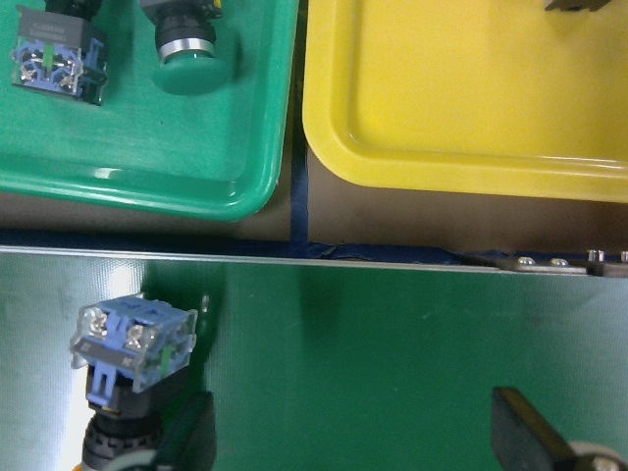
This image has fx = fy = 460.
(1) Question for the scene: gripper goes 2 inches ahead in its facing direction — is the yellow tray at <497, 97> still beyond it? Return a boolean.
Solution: true
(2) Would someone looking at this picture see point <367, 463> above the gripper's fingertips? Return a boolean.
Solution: false
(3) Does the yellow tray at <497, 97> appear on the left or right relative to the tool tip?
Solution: right
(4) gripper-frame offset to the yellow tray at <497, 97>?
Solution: 3.5 inches right, 4.9 inches up, 4.2 inches forward
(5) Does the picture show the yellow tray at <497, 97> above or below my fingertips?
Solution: above
